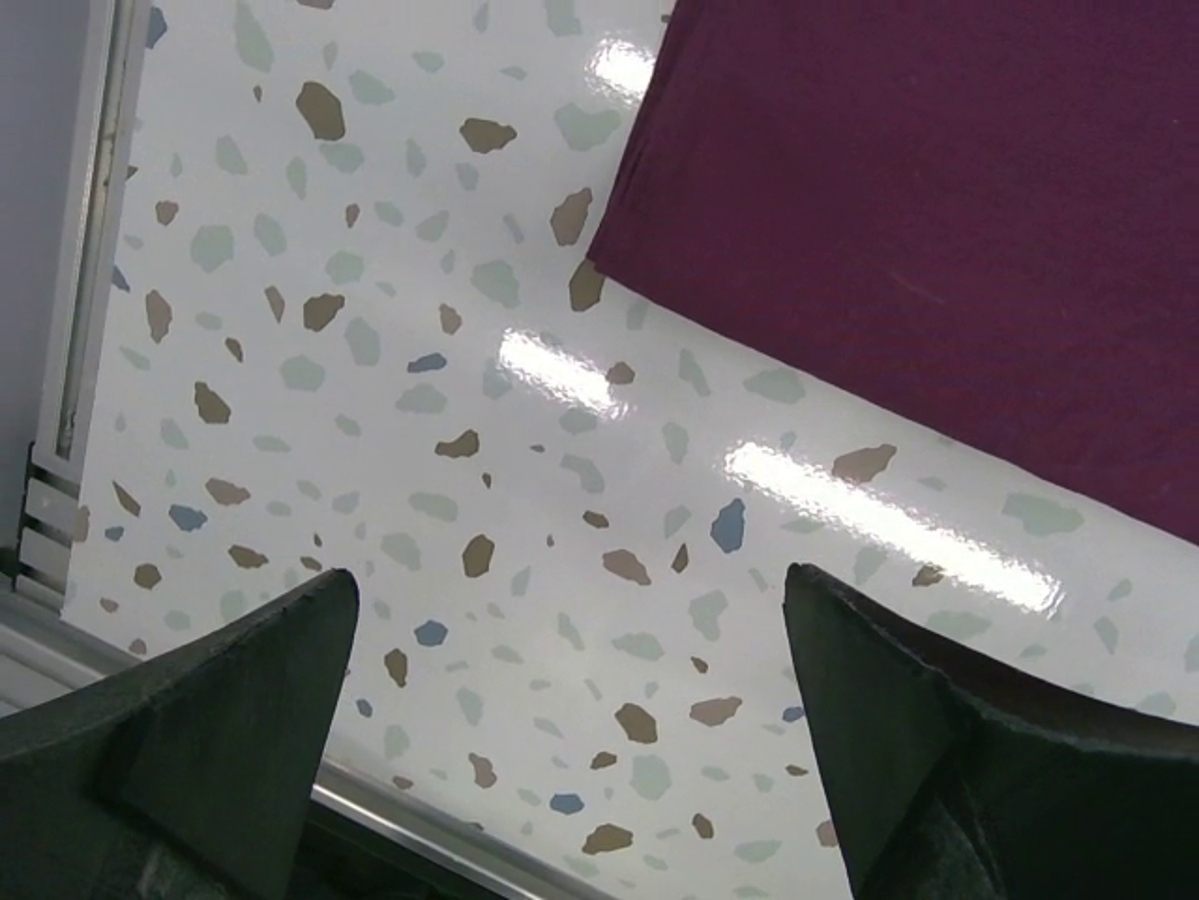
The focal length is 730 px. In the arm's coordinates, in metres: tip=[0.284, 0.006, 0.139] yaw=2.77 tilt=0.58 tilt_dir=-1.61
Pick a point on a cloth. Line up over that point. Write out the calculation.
Cloth: at (930, 205)
Where the gripper would land: (657, 425)
Gap right in the image ≈ 0.085 m
Gap up in the image ≈ 0.077 m
Image right, in the arm's axes = (cos(yaw), sin(yaw)) = (cos(2.77), sin(2.77)) = (-0.932, 0.363)
Image up, in the arm's axes = (-sin(yaw), cos(yaw)) = (-0.363, -0.932)
Move = gap right · image right + gap up · image up = 0.085 · (-0.932, 0.363) + 0.077 · (-0.363, -0.932) = (-0.107, -0.041) m
Goal = tip + move = (0.284, 0.006) + (-0.107, -0.041) = (0.177, -0.035) m
Distance to move = √((-0.107)² + (-0.041)²) = 0.115 m
Lined up already (within 0.02 m)? 0.115 ≥ 0.02, so no
